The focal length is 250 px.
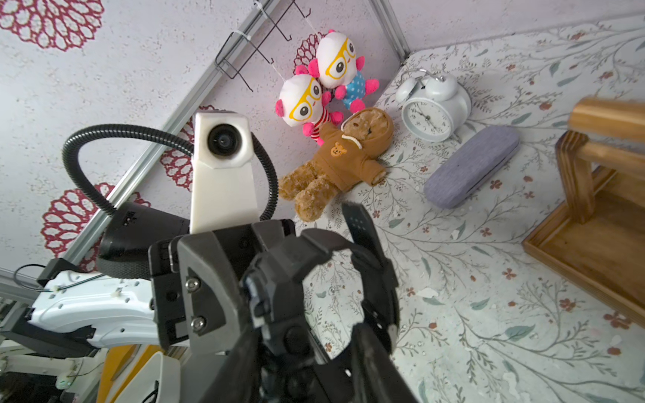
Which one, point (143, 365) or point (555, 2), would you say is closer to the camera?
point (555, 2)

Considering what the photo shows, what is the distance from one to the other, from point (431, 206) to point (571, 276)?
0.196 meters

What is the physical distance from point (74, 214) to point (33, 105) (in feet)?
0.683

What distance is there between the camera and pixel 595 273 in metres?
0.298

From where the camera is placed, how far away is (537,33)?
508 mm

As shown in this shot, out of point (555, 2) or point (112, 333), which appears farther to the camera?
point (555, 2)

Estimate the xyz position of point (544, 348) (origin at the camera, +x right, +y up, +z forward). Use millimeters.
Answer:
(242, -150, 294)

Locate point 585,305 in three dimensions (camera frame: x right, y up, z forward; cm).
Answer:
(28.3, -10.5, 29.2)

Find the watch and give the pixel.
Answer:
[379,275]

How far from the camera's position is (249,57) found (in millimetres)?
551

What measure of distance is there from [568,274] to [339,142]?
420mm

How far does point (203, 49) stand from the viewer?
0.530 metres

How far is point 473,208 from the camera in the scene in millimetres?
414

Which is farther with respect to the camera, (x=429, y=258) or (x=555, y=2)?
(x=555, y=2)

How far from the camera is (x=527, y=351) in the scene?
0.301 m

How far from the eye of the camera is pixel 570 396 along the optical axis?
10.54 inches

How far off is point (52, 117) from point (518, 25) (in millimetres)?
955

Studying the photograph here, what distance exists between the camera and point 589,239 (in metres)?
0.314
